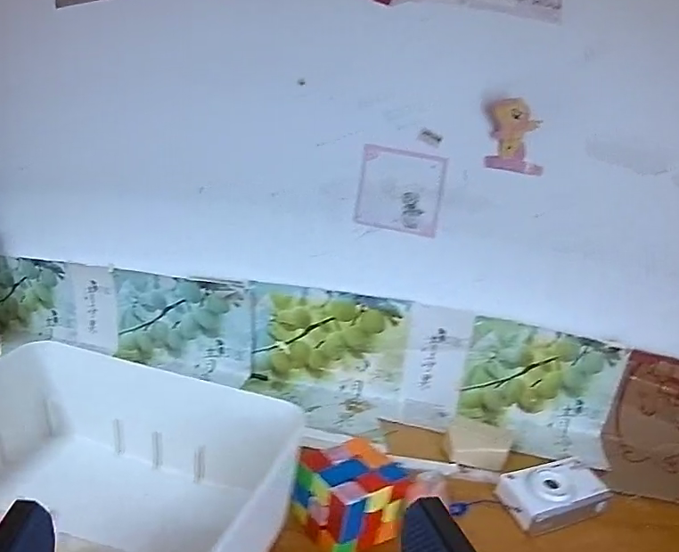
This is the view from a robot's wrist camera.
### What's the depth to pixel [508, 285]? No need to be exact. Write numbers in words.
forty-eight centimetres

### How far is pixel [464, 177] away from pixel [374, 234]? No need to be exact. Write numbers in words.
ten centimetres

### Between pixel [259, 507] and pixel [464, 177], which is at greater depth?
pixel [464, 177]

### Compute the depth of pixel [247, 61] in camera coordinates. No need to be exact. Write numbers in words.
forty-six centimetres

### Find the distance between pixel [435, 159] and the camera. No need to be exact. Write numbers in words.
forty-six centimetres

